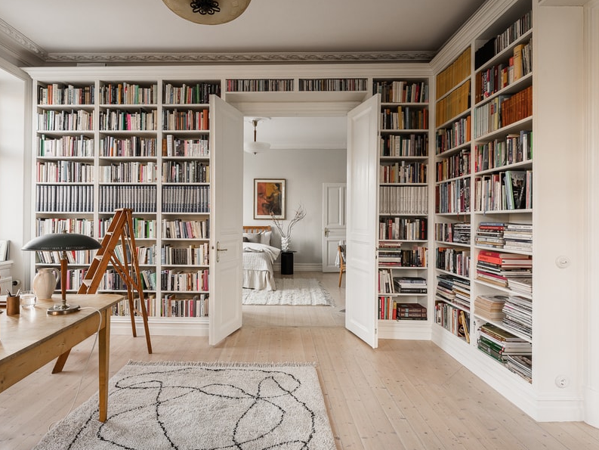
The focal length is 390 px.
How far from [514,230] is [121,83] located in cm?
400

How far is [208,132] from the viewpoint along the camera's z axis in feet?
13.3

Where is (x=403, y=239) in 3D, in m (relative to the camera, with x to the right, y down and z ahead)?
(1.08, 0.15, 4.12)

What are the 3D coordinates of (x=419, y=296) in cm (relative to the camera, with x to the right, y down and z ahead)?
(128, 77, 429)

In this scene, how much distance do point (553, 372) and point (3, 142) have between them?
5318mm

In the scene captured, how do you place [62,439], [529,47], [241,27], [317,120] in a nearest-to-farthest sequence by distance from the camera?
1. [62,439]
2. [529,47]
3. [241,27]
4. [317,120]

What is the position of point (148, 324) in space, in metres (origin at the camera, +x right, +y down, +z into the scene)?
(-1.59, 1.03, 3.97)

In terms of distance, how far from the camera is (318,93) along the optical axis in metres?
4.10

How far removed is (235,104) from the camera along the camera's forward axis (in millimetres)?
4348

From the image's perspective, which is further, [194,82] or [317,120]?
[317,120]

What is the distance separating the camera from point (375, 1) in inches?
125

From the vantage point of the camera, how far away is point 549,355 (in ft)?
8.35

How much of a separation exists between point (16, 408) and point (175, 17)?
10.7 ft

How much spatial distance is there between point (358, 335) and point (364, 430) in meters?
1.79

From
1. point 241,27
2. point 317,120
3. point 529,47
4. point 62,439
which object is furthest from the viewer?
point 317,120

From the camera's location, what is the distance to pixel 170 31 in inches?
142

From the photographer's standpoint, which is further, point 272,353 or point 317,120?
point 317,120

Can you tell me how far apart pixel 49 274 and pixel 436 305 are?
3452 millimetres

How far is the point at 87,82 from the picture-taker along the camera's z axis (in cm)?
402

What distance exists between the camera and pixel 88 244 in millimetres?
2025

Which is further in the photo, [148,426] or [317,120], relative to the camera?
[317,120]

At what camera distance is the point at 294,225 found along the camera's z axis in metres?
8.82

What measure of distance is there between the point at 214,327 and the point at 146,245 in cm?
130
